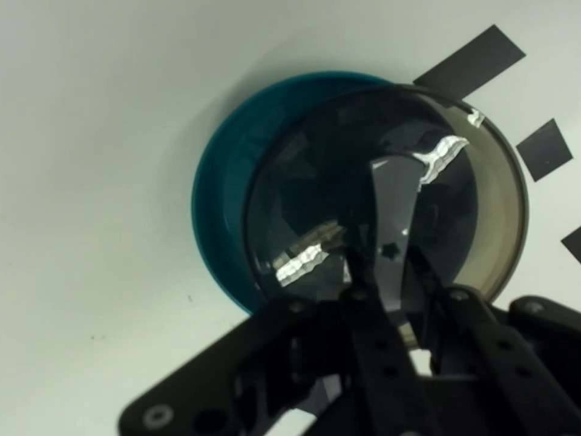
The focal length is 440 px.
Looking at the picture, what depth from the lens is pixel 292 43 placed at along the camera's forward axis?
181 mm

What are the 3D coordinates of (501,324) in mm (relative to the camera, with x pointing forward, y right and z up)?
(106, 51, -26)

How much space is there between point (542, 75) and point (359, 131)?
84 millimetres

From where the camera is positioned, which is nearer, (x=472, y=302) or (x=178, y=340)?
(x=472, y=302)

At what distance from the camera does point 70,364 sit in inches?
9.71

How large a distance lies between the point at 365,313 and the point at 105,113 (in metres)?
0.147

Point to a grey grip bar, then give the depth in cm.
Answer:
[396,194], 15.6 cm

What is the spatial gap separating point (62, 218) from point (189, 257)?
63 mm

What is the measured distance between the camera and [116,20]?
182mm

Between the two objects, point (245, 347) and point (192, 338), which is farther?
point (192, 338)

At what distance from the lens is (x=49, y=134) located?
0.201 meters

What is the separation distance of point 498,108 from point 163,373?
0.213 metres

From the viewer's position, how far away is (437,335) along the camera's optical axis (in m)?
0.126

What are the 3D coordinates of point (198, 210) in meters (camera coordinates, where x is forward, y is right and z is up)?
(0.197, -0.040, 0.003)

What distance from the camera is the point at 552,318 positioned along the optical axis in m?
0.112

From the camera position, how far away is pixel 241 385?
0.309 feet

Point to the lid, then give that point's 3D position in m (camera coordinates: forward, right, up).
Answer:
(315,176), at (0.165, 0.009, 0.015)

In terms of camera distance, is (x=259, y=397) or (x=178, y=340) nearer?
(x=259, y=397)

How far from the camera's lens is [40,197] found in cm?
21.3
